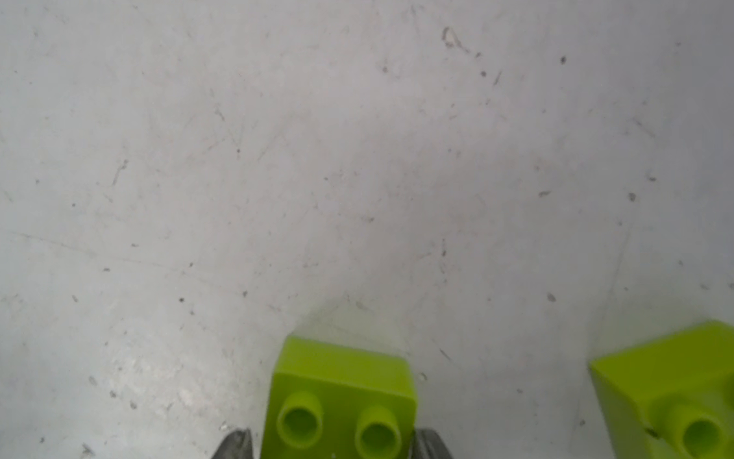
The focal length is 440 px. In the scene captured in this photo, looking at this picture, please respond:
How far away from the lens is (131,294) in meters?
0.109

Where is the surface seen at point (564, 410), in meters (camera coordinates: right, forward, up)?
(0.049, 0.116, -0.042)

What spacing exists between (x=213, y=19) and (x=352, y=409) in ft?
0.293

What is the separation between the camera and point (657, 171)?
10.9cm

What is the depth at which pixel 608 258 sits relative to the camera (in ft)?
0.365

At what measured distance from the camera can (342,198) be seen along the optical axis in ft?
0.353

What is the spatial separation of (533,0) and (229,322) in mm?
104

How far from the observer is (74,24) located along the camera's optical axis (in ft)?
0.328

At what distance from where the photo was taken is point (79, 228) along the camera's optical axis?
10.6 centimetres

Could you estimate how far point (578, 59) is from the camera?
0.345 ft

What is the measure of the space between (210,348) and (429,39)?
0.296ft

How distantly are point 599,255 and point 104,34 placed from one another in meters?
0.131

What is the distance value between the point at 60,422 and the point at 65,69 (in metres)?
0.086

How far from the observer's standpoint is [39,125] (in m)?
0.103

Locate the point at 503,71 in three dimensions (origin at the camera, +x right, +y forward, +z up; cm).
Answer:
(3.2, 10.5, 3.5)

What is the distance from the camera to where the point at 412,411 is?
0.094 meters

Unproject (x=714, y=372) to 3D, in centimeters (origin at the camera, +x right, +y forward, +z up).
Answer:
(7.0, 9.5, -2.7)
